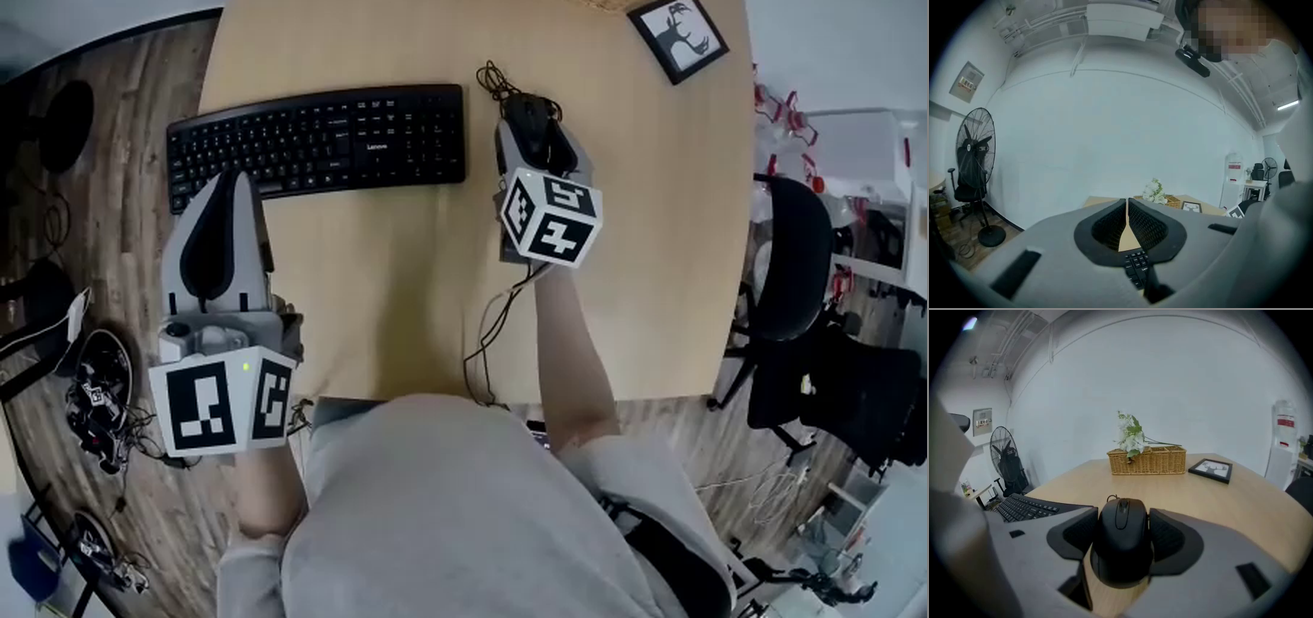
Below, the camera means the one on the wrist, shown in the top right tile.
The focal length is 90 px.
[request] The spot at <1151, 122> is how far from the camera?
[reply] 851mm
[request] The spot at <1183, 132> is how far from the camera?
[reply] 891mm
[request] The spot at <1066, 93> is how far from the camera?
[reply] 775mm
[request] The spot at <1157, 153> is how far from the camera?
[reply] 831mm
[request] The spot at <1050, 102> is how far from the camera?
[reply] 749mm
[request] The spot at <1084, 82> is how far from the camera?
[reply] 809mm
